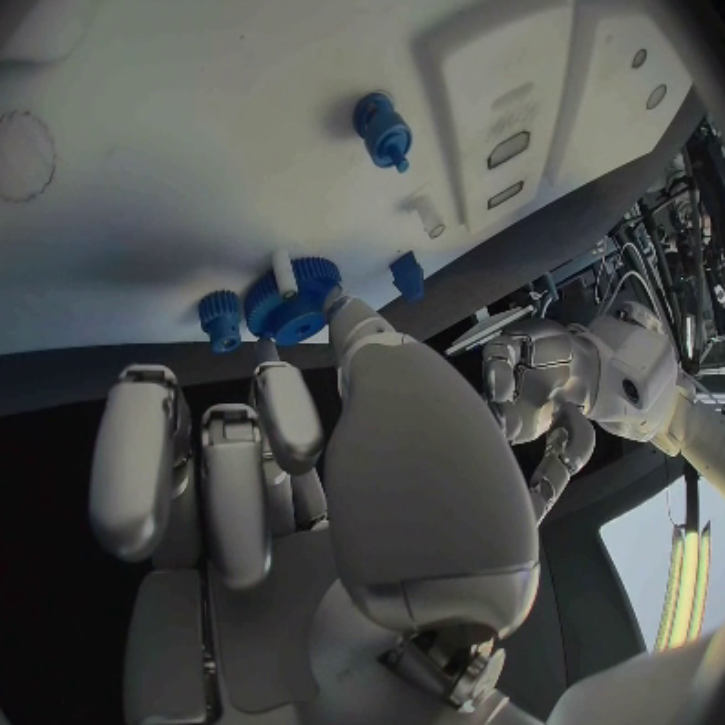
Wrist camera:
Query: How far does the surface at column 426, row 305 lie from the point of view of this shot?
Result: Roughly 0.315 m.
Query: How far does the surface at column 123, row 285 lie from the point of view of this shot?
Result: Roughly 0.065 m.
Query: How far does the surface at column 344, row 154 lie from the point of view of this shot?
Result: Roughly 0.075 m.
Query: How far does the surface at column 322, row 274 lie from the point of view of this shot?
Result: Roughly 0.123 m.
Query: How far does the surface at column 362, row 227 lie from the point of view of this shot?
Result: Roughly 0.117 m.
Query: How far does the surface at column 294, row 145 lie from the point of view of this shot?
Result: Roughly 0.064 m.
